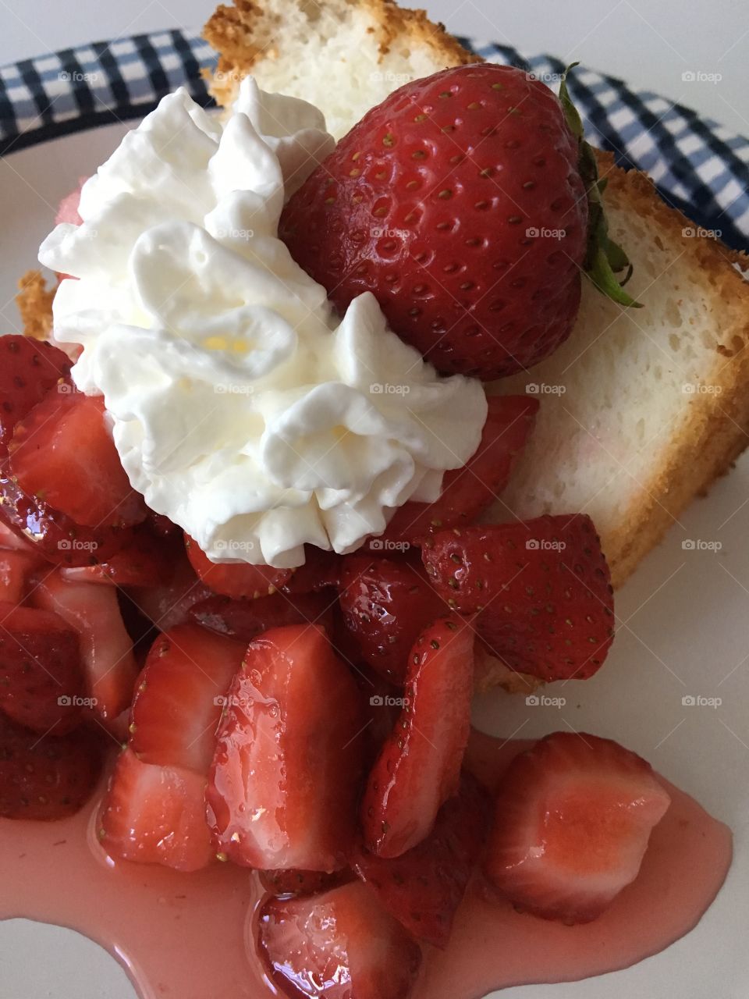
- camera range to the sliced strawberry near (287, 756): 18 cm
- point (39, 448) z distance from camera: 18 cm
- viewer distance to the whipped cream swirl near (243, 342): 17 cm
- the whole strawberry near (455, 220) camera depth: 16 cm
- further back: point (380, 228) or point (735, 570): point (735, 570)
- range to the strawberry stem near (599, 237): 18 cm
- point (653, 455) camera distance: 19 cm
